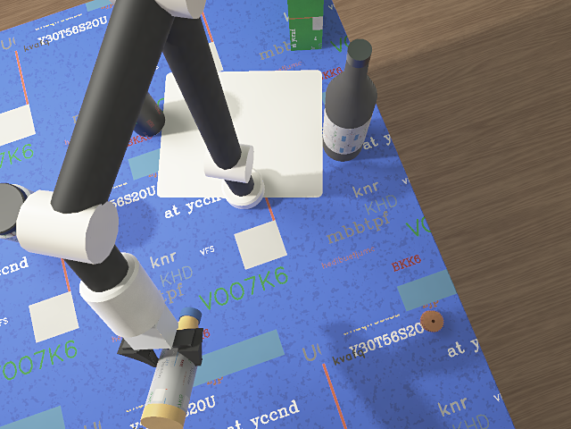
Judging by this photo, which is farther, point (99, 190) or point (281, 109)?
point (281, 109)

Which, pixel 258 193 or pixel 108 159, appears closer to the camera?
pixel 108 159

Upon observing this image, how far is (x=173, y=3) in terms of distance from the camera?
12.89 inches

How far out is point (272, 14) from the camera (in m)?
0.904

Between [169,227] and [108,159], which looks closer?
[108,159]

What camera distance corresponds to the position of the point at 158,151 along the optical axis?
33.55 inches

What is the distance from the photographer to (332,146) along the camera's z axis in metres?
0.771

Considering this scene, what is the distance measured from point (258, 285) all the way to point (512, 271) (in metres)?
1.161

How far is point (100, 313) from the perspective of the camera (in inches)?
17.50

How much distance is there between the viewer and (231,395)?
74.8 centimetres

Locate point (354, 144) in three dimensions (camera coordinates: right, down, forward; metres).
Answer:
(0.117, -0.118, 0.749)

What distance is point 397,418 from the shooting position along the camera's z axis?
72.6 centimetres

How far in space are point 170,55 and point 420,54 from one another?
5.233ft

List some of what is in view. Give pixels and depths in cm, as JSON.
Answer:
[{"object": "bottle", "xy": [171, 382], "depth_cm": 53.2}, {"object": "gear", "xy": [432, 321], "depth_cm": 75.4}]

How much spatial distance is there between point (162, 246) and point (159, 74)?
1.141 ft

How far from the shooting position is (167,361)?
552 millimetres

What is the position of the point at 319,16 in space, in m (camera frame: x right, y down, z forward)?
(0.061, -0.349, 0.783)

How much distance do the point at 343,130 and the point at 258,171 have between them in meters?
0.206
